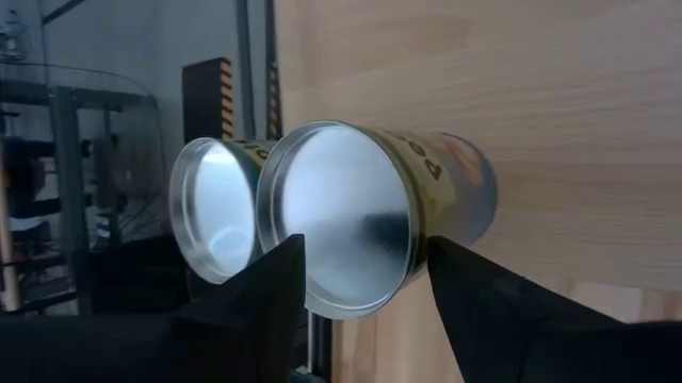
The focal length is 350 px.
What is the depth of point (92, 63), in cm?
271.5
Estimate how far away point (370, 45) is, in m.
0.209
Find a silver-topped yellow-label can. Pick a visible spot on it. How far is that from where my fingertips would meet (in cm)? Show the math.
Where the fingertips would meet: pixel (375, 255), depth ≈ 11.0 cm
Silver-topped yellow-label can: pixel (367, 217), depth ≈ 11.1 cm
Ahead = object depth - fingertip depth = 11.1 - 11.0 = 0.1 cm
Right of the fingertips ≈ -0.3 cm
Down from the fingertips ≈ -1.2 cm
Total distance = sqrt(ahead^2 + right^2 + down^2) = sqrt(0.1^2 + (-0.3)^2 + (-1.2)^2) = 1.2 cm
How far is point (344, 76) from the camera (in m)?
0.222
